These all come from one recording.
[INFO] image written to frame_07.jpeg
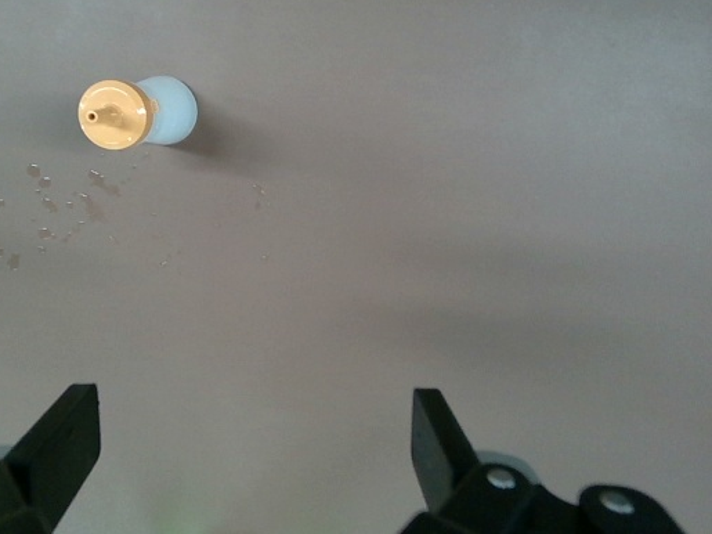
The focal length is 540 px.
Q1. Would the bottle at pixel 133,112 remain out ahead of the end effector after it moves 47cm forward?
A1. No.

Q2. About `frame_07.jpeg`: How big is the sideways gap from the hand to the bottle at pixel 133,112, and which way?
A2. Left 11.0cm.

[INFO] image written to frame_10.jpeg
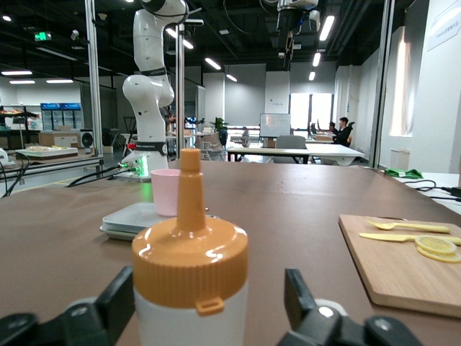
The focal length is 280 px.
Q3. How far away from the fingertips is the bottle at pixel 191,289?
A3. 4.9cm.

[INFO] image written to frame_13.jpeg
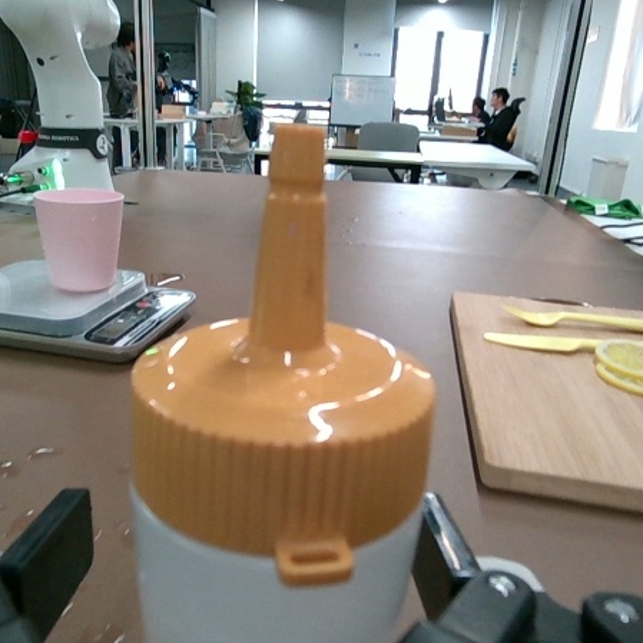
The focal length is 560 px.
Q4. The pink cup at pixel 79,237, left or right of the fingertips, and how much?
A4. Left 16.8cm.

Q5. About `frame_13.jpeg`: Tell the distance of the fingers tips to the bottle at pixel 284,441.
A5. 9.5cm.

